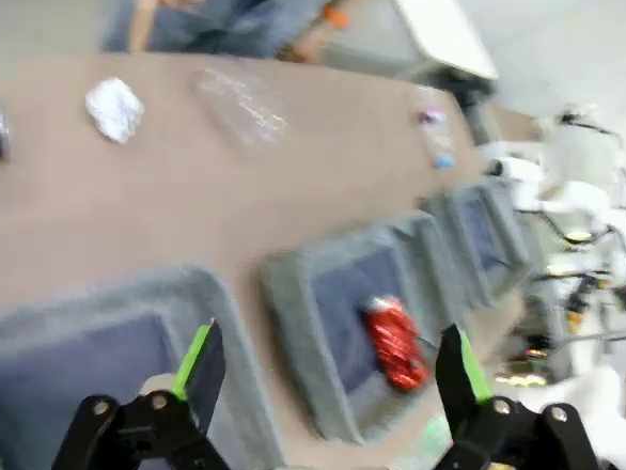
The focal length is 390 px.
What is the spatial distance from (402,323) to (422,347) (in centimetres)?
11.8

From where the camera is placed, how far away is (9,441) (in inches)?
8.66

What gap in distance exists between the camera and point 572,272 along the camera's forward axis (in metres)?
1.593

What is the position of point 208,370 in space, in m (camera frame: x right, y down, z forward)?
(-0.035, 0.046, 0.123)

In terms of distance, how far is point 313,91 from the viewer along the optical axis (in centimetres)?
57.4

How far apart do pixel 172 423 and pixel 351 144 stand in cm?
55.5

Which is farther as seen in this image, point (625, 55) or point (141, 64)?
point (625, 55)

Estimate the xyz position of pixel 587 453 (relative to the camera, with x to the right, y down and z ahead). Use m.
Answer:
(0.068, 0.054, 0.068)

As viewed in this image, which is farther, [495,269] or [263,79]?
[495,269]

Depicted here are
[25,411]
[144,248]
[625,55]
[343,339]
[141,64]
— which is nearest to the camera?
[25,411]

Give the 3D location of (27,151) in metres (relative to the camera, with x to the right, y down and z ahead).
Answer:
(-0.273, -0.081, 0.294)

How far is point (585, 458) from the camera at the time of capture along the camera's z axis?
6.6 centimetres

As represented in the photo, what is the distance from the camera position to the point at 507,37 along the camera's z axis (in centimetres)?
287.3

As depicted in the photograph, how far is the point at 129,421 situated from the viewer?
0.090 metres

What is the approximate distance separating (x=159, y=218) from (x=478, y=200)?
0.713m

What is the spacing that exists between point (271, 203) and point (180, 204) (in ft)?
0.392

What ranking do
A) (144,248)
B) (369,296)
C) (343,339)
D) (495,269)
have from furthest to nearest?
(495,269)
(369,296)
(343,339)
(144,248)

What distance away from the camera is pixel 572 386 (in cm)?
66.5

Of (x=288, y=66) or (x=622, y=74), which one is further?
(x=622, y=74)

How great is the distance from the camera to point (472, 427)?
3.37 inches

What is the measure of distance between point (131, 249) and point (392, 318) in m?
0.324

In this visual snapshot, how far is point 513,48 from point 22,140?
12.062 ft

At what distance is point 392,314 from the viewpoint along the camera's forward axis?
19.02 inches
